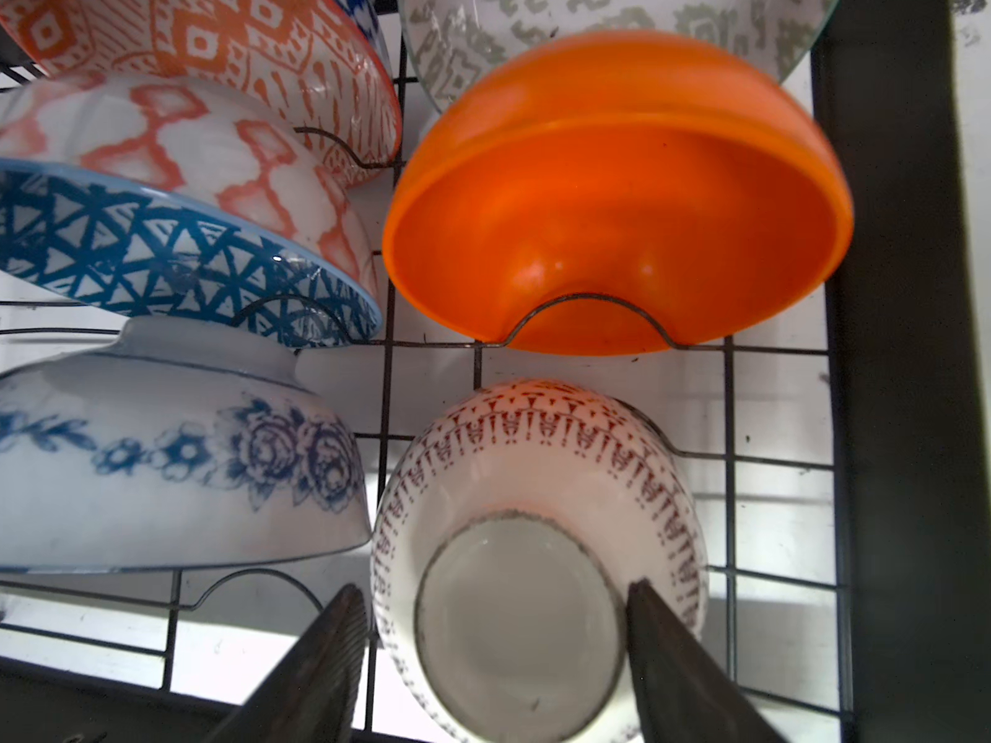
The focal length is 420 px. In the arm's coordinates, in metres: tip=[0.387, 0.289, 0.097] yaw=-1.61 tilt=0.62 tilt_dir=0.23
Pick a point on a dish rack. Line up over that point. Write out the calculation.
Dish rack: pixel (843, 594)
Going straight down, the gripper lands at: (528, 519)
Offset right in the image ≈ 0.114 m
Offset up in the image ≈ -0.021 m
Image right, in the arm's axes = (cos(yaw), sin(yaw)) = (cos(-1.61), sin(-1.61)) = (-0.039, -0.999)
Image up, in the arm's axes = (-sin(yaw), cos(yaw)) = (0.999, -0.039)
Move = offset right · image right + offset up · image up = 0.114 · (-0.039, -0.999) + (-0.021) · (0.999, -0.039) = (-0.025, -0.113) m
Target = tip + move = (0.387, 0.289) + (-0.025, -0.113) = (0.362, 0.176) m
Distance to move = √((-0.025)² + (-0.113)²) = 0.116 m
Lined up already (within 0.02 m)? 0.116 ≥ 0.02, so no
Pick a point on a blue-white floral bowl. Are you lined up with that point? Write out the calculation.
Blue-white floral bowl: pixel (149, 452)
Going straight down, the gripper lands at: (528, 519)
Offset right in the image ≈ -0.069 m
Offset up in the image ≈ 0.032 m
Image right, in the arm's axes = (cos(yaw), sin(yaw)) = (cos(-1.61), sin(-1.61)) = (-0.039, -0.999)
Image up, in the arm's axes = (-sin(yaw), cos(yaw)) = (0.999, -0.039)
Move = offset right · image right + offset up · image up = -0.069 · (-0.039, -0.999) + 0.032 · (0.999, -0.039) = (0.035, 0.068) m
Target = tip + move = (0.387, 0.289) + (0.035, 0.068) = (0.422, 0.357) m
Distance to move = √(0.035² + 0.068²) = 0.076 m
Lined up (within 0.02 m)? 0.076 ≥ 0.02, so no
